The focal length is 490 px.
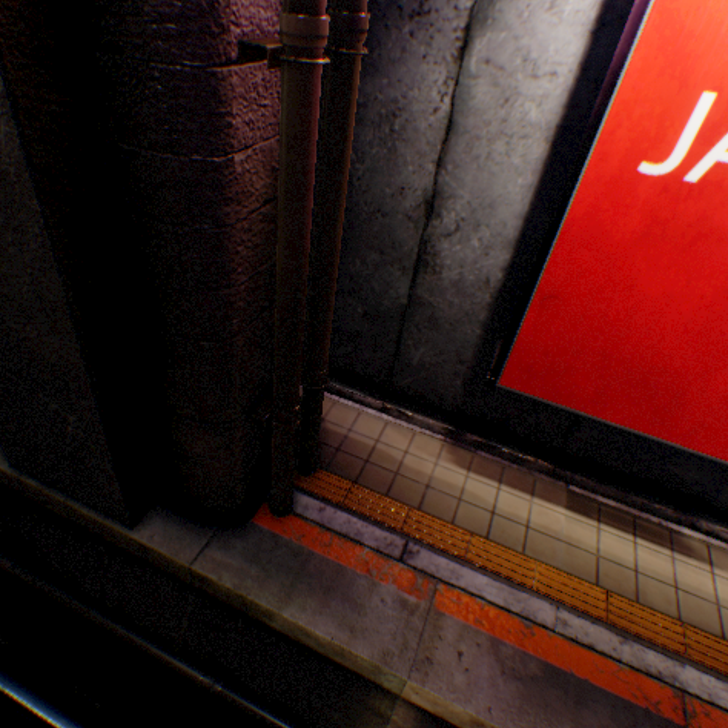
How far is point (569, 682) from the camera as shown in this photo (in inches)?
154

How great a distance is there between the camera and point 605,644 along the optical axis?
4.18 meters

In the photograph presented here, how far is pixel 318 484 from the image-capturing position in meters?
4.99

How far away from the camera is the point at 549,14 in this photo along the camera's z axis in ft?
11.6

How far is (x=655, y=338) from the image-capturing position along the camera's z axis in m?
3.80

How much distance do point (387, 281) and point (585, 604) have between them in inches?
138

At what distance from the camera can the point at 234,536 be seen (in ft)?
14.5

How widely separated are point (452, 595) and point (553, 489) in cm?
181

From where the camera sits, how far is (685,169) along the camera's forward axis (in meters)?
3.17

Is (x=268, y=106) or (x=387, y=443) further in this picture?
(x=387, y=443)

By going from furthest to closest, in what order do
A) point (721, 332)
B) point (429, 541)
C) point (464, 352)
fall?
point (464, 352), point (429, 541), point (721, 332)

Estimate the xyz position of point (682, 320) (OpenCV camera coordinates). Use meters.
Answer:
(2.25, -0.30, 3.66)

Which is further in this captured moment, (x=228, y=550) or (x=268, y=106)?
(x=228, y=550)

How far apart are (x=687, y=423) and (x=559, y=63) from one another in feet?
9.51

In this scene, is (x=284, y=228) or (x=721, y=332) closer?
(x=284, y=228)

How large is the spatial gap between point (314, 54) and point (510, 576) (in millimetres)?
4319

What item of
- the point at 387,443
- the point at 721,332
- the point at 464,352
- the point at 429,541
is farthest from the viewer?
the point at 387,443

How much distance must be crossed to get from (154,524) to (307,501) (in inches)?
56.9

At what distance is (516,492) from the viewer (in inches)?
209

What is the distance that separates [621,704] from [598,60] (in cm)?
474

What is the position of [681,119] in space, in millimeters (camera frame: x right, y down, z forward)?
(1855, -1438, 3047)

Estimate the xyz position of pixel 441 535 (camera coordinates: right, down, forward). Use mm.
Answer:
(727, 1654, 4750)

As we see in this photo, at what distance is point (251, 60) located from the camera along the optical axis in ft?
8.21
